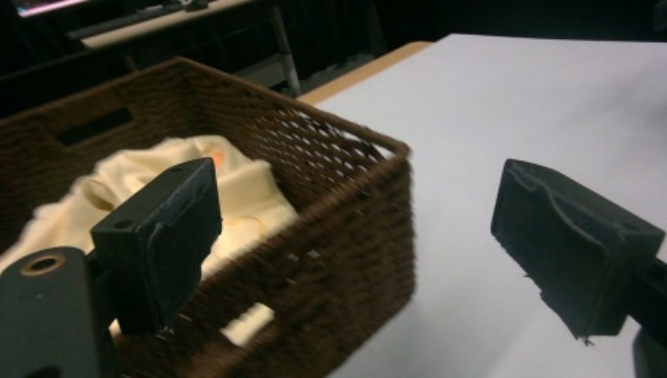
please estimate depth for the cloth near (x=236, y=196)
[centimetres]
31.2cm.
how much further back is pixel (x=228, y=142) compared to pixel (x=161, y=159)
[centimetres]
9.7cm.
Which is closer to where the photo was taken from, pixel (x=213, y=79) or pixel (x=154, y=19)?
Pixel (x=213, y=79).
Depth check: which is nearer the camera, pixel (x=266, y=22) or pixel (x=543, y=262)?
Pixel (x=543, y=262).
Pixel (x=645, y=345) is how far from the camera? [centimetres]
6.1cm.
